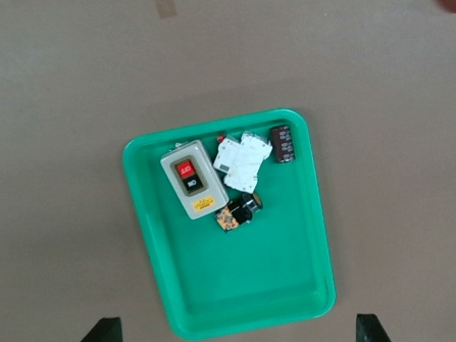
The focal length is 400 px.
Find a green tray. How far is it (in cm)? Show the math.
Location: (261, 274)
Edges: (211, 121), (251, 329)
Size in the image = sqrt((251 - 211)^2 + (329 - 121)^2) = 212 px
Actual size: about 32.7 cm
Distance from the camera = focal length * actual size / size in the image = 400 * 32.7 / 212 = 61.7 cm
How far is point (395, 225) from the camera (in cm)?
61.9
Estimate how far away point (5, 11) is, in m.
0.52
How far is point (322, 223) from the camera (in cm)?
58.8
